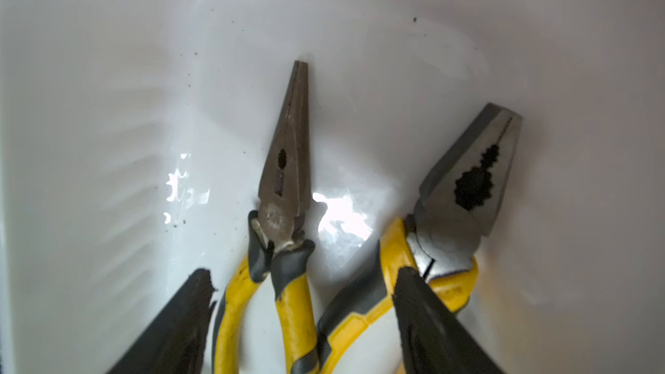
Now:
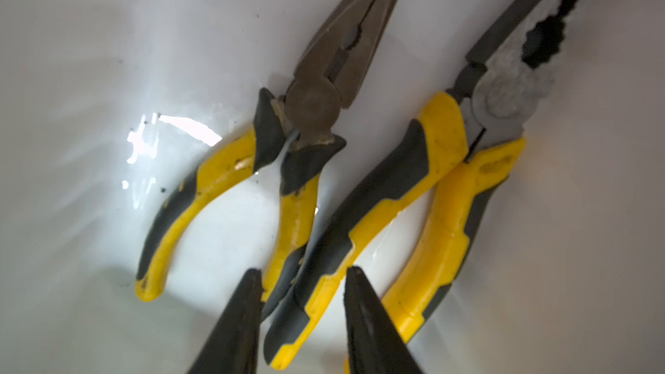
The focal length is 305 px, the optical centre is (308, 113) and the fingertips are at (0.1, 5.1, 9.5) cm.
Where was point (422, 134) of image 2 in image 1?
[379, 260]
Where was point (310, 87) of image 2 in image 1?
[269, 203]
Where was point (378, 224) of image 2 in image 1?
[351, 334]
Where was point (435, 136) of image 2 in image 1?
[388, 263]
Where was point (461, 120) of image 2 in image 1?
[409, 251]
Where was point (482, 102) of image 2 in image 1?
[427, 237]
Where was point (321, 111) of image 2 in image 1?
[281, 221]
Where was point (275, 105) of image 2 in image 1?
[254, 223]
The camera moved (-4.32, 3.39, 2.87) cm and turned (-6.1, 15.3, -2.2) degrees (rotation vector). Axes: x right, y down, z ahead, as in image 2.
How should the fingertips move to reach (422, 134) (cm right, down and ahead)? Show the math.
In image 1: (379, 260)
Lens distortion: small
With the camera's turn undone = (379, 260) rotated by (6.1, -15.3, 2.2) degrees = (290, 220)
Disparity in x = 290 - 422 = -132 px
Pixels from centre = 290 - 308 = -18 px
Depth = (focal length × move right - pixels from centre × move ahead) / disparity = (305 × (-4.32) - (-18) × 2.87) / (-132) = (-1317.6 - (-51.66)) / (-132) = -1265.94 / (-132) = 9.6 cm
Right of the camera = (x - centre x) × depth / focal length = (422 - 308) × 9.6 / 305 = 3.6 cm
Down from the camera = (y - centre y) × depth / focal length = (134 - 113) × 9.6 / 305 = 0.7 cm
From the fingertips = (right, down, depth) - fingertips = (3.6, 0.7, 9.6) - (0.1, 5.1, 9.5) = (3.5, -4.4, 0.1) cm
Is that point where the fingertips would close? no
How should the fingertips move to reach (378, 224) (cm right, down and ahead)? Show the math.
In image 1: (351, 334)
Lens distortion: small
With the camera's turn undone = (351, 334) rotated by (6.1, -15.3, 2.2) degrees = (261, 288)
Disparity in x = 261 - 378 = -117 px
Pixels from centre = 261 - 308 = -47 px
Depth = (focal length × move right - pixels from centre × move ahead) / disparity = (305 × (-4.32) - (-47) × 2.87) / (-117) = (-1317.6 - (-134.89)) / (-117) = -1182.71 / (-117) = 10.1 cm
Right of the camera ≈ 2.3 cm
Down from the camera ≈ 3.4 cm
From the fingertips = (right, down, depth) - fingertips = (2.3, 3.4, 10.1) - (0.1, 5.1, 9.5) = (2.2, -1.7, 0.6) cm
Is that point where the fingertips would close? maybe
